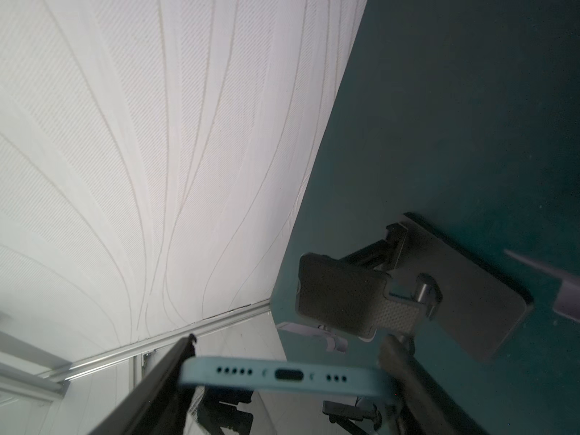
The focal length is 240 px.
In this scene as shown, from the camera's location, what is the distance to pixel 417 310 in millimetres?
175

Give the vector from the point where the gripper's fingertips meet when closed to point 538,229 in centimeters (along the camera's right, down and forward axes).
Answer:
(16.0, -4.0, 6.1)

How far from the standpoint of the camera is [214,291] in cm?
64.4

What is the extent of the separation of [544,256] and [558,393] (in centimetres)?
8.6

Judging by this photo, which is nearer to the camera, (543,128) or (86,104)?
(543,128)

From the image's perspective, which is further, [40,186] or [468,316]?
[40,186]

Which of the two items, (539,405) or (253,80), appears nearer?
(539,405)

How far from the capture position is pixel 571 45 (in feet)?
0.424

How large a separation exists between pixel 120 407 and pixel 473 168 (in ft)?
0.766

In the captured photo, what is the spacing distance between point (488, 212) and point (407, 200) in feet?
0.233

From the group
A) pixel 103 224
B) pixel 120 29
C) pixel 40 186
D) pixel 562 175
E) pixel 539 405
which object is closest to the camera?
pixel 562 175

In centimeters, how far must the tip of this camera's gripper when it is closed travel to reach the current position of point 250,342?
75.1

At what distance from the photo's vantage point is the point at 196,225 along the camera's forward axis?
0.422 m

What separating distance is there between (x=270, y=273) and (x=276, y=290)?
56 mm

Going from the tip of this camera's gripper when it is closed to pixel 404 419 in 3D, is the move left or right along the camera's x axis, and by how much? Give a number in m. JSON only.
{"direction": "right", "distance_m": 0.036}

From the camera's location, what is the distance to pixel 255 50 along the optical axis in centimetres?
25.5

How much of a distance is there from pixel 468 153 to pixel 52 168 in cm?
40.1

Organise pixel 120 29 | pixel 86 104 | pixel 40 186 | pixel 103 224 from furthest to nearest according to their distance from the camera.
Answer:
pixel 103 224 → pixel 40 186 → pixel 86 104 → pixel 120 29

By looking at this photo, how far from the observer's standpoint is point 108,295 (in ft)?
1.546

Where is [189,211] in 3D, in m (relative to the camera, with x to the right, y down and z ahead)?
(-0.160, -0.010, 0.389)

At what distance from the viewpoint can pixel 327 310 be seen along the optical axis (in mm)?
200

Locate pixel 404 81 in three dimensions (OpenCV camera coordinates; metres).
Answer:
(0.107, -0.120, 0.226)

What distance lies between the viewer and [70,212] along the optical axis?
0.307 m

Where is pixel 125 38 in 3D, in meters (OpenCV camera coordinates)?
(-0.143, -0.146, 0.206)

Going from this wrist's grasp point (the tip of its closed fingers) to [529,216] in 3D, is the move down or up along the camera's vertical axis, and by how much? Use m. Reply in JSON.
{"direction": "up", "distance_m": 0.048}

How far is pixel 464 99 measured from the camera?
0.182 meters

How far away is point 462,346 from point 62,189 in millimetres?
439
